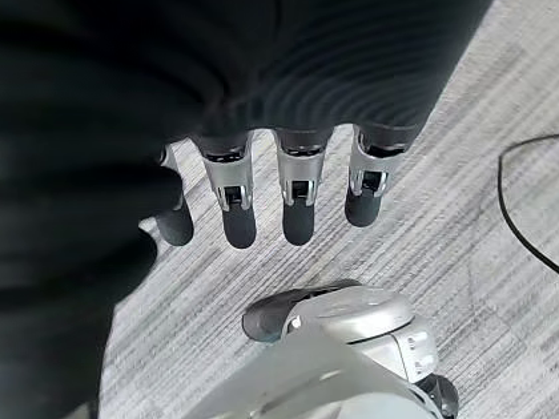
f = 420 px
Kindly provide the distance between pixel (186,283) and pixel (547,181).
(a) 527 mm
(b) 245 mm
a
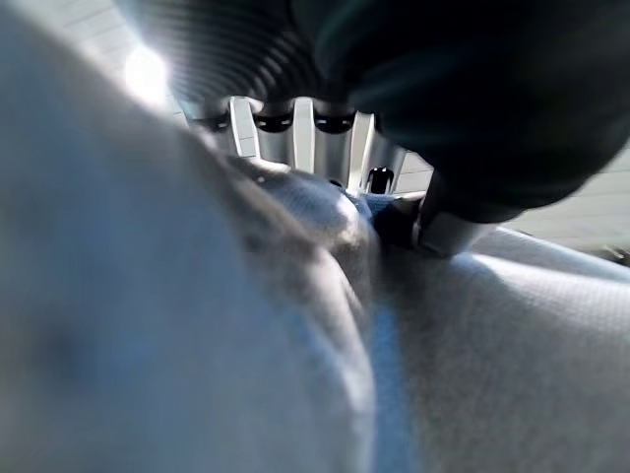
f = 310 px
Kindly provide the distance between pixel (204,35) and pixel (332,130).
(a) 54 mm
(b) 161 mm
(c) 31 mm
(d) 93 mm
a
